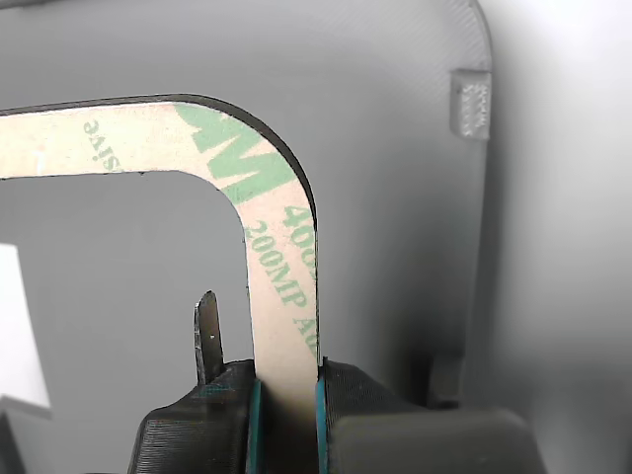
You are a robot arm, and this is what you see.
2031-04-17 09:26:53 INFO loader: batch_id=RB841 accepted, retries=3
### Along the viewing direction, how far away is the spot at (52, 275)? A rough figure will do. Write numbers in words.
Two hundred three millimetres.

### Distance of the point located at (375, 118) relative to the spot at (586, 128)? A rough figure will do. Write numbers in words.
Seventy-seven millimetres.

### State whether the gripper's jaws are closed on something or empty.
Closed on a curved strip.

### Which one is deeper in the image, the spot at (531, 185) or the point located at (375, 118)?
The spot at (531, 185).

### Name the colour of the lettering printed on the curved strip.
The lettering is green.

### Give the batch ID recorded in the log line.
The batch ID is RB841.

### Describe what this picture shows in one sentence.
A dark gripper holds a curved strip with printed paper backing above a smooth grey surface with a rounded corner.

